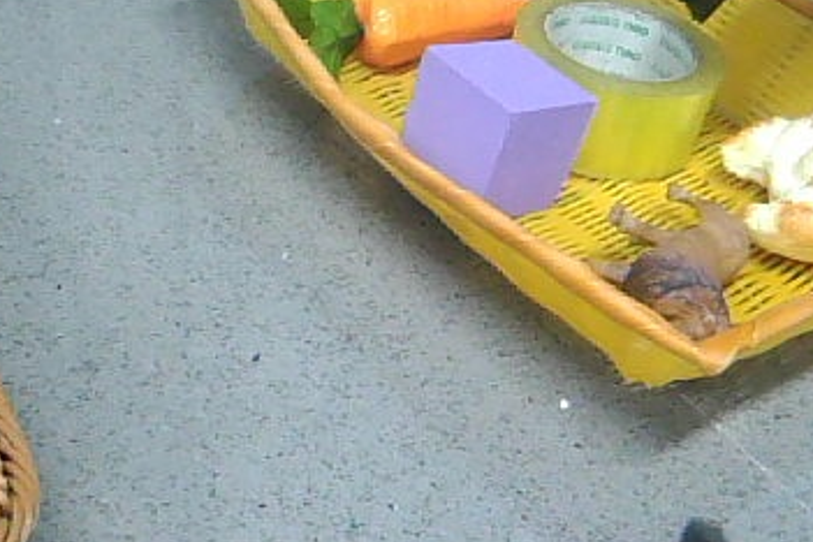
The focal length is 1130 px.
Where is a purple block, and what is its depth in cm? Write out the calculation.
Position in the image: (499, 121)
Opposite edges: (420, 70), (570, 163)
Size in pixels = sqrt((570 - 420)^2 + (163 - 70)^2) = 176 px
Actual size: about 8.3 cm
Depth = focal length * actual size / size in pixels = 1130 * 8.3 / 176 = 53.3 cm
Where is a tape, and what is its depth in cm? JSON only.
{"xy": [654, 70], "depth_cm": 61.5}
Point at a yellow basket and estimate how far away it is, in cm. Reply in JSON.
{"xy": [797, 59], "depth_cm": 62.9}
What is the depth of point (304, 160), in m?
0.570
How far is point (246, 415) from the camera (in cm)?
44.2
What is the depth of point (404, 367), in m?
0.473
